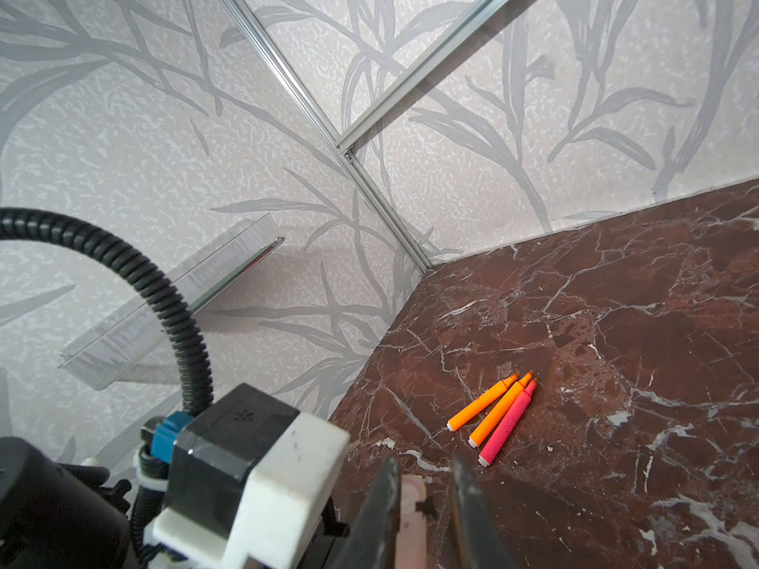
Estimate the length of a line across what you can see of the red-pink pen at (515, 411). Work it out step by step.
Actual size ≈ 12.1 cm
Edges: (481, 464), (536, 381)
Apparent size = √((536 - 481)² + (464 - 381)²) = 100 px
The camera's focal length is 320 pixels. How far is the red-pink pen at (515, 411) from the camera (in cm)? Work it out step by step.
Distance = focal length × actual size / apparent size = 320 × 12.1 / 100 = 38.7 cm
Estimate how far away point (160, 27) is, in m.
0.626
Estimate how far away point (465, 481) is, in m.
0.083
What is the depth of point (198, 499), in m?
0.096
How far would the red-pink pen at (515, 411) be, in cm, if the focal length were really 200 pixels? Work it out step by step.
Distance = focal length × actual size / apparent size = 200 × 12.1 / 100 = 24.2 cm
